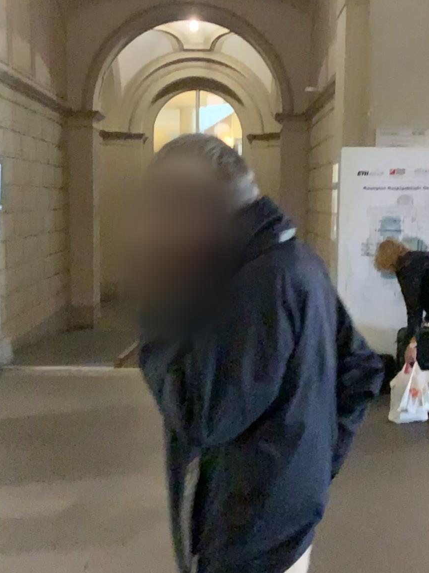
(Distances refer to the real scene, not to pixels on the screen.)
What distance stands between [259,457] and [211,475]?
10 centimetres

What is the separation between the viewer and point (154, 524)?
3740 millimetres

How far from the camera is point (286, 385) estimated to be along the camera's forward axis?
4.67 feet

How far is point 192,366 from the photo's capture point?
137cm

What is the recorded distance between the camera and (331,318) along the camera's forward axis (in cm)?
149

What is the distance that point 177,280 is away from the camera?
1487mm

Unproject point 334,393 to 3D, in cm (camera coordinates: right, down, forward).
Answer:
(24, 21, 159)

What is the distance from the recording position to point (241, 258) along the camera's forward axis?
4.90ft

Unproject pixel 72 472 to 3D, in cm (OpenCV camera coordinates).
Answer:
(-79, 102, 443)

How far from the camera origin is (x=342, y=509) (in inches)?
157

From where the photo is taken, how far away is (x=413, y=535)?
3.67m

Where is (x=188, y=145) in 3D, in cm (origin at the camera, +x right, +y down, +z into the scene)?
(-5, -27, 150)

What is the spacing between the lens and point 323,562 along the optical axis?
338 centimetres
